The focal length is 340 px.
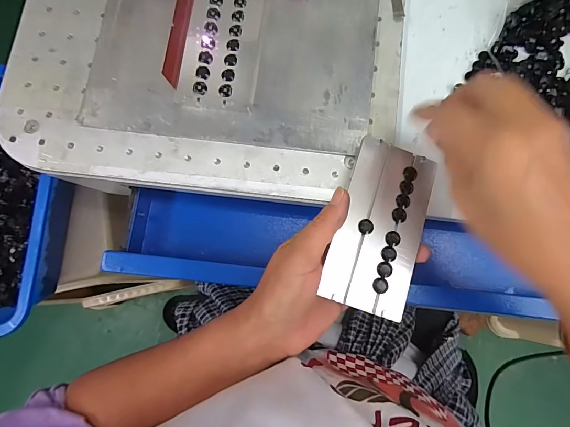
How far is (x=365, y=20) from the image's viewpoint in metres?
0.296

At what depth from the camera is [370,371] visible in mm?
282

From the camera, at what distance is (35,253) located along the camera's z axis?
18.13 inches

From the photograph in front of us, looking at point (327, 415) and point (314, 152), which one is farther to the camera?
point (314, 152)

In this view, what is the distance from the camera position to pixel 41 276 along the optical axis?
0.488m

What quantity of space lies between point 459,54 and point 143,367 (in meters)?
0.367

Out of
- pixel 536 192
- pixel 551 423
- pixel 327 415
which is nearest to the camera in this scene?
pixel 536 192

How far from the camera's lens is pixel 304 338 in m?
0.242

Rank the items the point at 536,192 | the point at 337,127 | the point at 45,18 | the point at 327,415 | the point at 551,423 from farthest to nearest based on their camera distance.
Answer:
1. the point at 551,423
2. the point at 45,18
3. the point at 337,127
4. the point at 327,415
5. the point at 536,192

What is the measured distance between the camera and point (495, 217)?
6.93 inches

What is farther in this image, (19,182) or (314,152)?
(19,182)

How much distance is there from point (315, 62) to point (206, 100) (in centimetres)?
10.1

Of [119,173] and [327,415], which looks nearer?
[327,415]

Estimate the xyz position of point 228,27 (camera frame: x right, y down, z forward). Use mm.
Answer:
(-48, -163, 295)

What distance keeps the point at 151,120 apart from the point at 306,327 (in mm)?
211

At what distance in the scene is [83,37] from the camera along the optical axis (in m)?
0.319

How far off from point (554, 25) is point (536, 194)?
0.232m

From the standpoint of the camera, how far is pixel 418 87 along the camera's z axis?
29.5 cm

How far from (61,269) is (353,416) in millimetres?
523

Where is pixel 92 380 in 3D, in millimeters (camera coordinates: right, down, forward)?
(-138, 121, 272)

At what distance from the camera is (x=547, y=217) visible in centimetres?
16.3

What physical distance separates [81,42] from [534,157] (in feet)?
1.213

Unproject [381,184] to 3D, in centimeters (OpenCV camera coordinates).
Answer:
(7.3, -2.2, 25.1)
